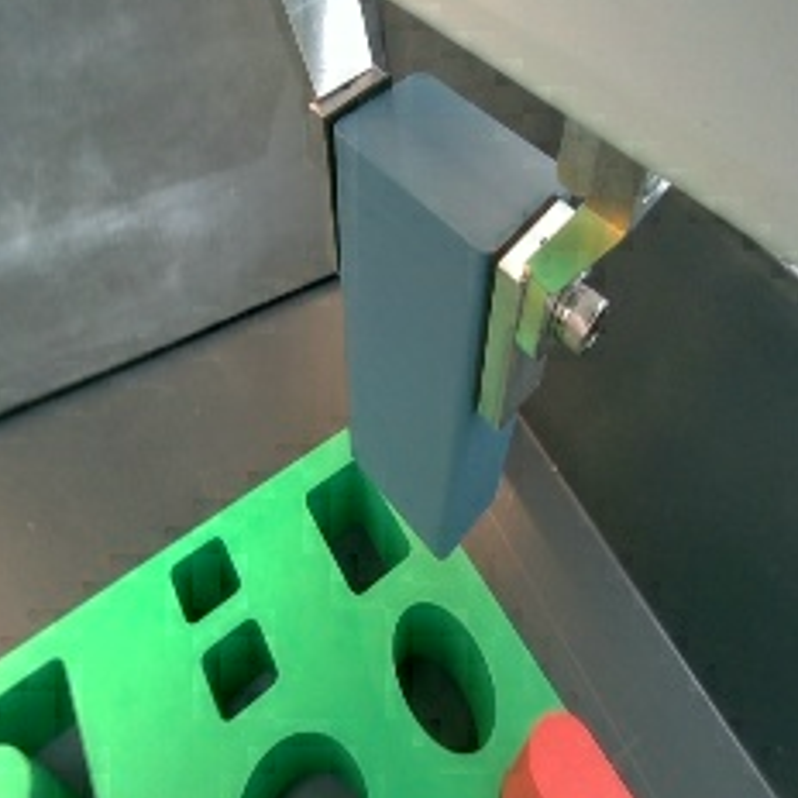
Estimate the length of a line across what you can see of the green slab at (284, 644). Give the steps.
Actual span ~ 22.2 cm
Opposite edges: (25, 644), (521, 644)
Span in pixels = 521 - 25 = 496 px
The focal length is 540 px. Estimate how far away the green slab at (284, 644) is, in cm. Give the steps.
Depth = focal length * actual span / span in pixels = 540 * 22.2 / 496 = 24.2 cm
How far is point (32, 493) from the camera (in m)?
0.331
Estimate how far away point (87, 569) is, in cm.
30.8
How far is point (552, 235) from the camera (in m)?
0.109
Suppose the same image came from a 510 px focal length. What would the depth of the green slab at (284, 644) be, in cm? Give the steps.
Depth = focal length * actual span / span in pixels = 510 * 22.2 / 496 = 22.8 cm
